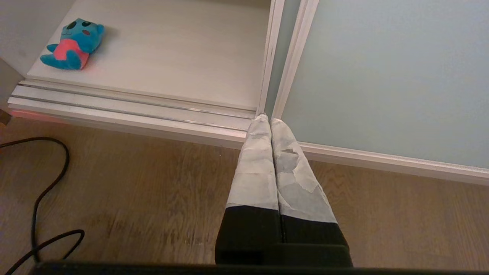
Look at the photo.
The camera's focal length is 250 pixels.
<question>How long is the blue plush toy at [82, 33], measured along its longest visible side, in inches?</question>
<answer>Somewhere around 6.3 inches.</answer>
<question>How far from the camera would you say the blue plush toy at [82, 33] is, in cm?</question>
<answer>Around 69.2 centimetres.</answer>
